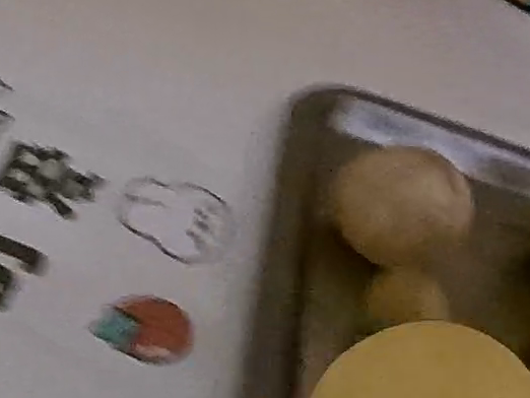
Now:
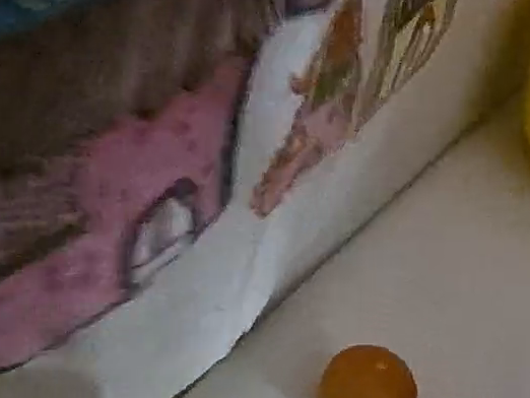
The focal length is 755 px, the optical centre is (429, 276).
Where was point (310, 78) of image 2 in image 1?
out of view
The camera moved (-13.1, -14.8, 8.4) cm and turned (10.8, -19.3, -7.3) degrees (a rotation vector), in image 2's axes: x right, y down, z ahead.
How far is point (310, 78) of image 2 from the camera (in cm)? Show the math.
Match in image 1: out of view, so can't triangulate
Depth by eye ≈ 16.8 cm
